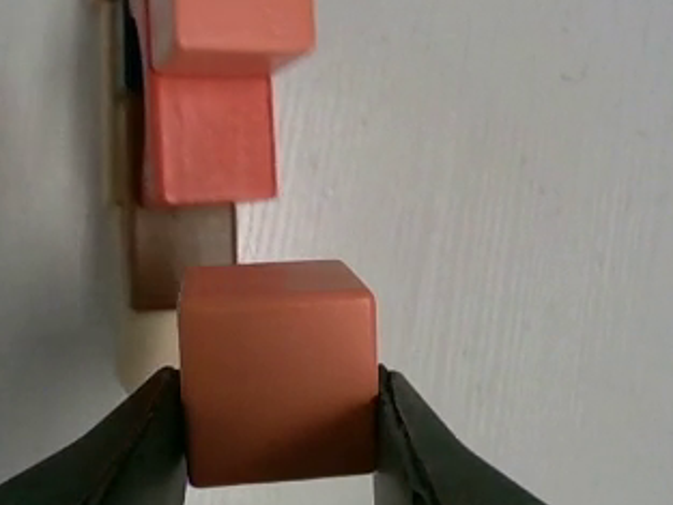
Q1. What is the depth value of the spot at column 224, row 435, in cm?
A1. 12.8 centimetres

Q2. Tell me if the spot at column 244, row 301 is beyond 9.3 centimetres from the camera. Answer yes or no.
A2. Yes

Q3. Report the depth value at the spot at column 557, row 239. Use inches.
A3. 12.6 inches

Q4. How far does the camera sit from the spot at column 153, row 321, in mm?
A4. 256 millimetres

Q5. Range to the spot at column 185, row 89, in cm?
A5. 19.5 centimetres

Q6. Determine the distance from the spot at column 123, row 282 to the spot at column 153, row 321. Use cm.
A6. 1.7 centimetres

